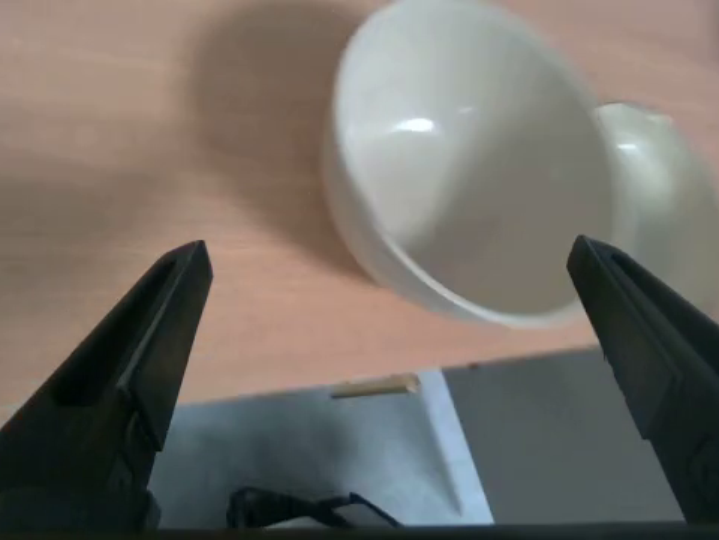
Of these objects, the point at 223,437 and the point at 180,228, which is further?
the point at 223,437

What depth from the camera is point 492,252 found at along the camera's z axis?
0.770 ft

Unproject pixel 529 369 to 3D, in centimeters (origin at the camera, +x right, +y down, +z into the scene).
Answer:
(28.3, 16.6, 81.4)

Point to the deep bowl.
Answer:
(469, 165)

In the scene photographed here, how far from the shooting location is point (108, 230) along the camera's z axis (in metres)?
0.19

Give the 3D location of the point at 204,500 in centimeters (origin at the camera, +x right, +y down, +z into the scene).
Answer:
(-27.4, 40.7, 85.5)

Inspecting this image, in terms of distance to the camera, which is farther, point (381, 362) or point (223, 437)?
point (223, 437)

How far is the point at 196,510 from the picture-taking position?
84.7 cm

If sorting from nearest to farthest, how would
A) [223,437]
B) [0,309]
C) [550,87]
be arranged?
1. [0,309]
2. [550,87]
3. [223,437]

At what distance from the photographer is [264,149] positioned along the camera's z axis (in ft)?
0.72

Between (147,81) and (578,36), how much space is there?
0.27m

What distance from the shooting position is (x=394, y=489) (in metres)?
1.01

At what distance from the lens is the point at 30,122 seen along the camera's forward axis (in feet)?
0.60

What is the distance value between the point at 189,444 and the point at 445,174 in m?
0.79

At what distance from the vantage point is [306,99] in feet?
0.77

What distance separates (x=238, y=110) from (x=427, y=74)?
0.287 ft

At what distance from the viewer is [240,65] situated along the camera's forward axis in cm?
22.3

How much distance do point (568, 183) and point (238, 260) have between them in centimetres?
15.5
